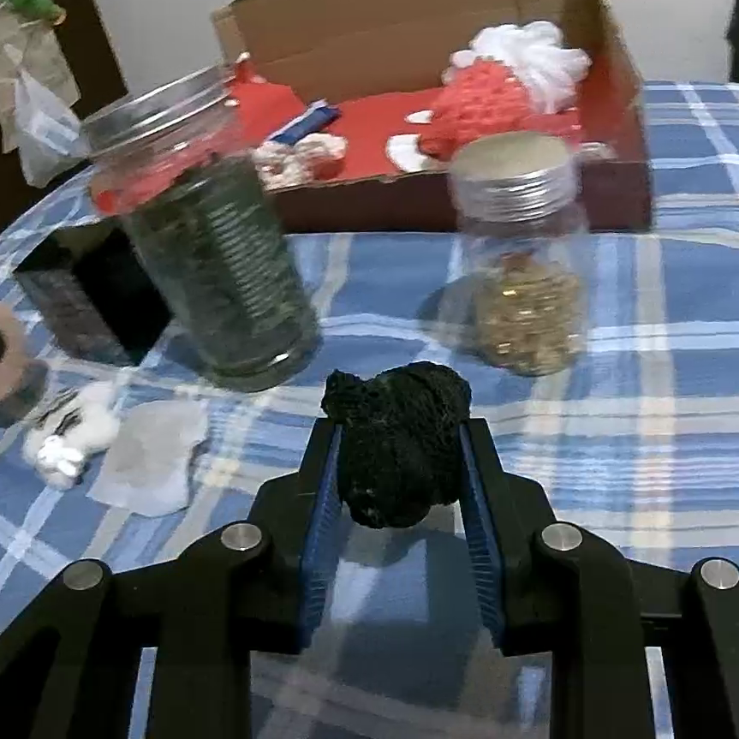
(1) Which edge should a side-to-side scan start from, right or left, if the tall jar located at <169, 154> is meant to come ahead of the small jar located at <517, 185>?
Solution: Left
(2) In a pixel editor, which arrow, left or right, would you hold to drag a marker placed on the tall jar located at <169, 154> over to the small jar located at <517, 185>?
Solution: Right
